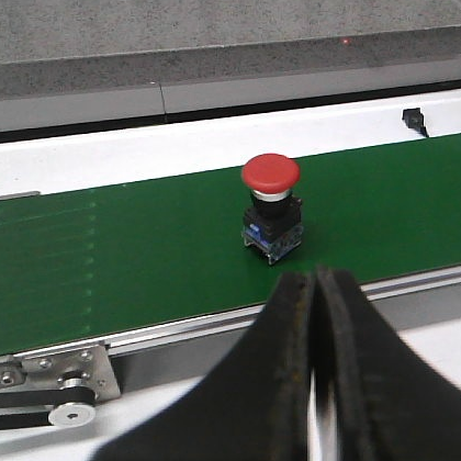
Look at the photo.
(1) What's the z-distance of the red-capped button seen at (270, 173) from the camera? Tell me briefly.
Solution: The red-capped button seen at (270, 173) appears at a camera distance of 13.5in.
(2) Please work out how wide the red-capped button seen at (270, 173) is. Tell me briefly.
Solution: From the image, the width of the red-capped button seen at (270, 173) is estimated at 1.4in.
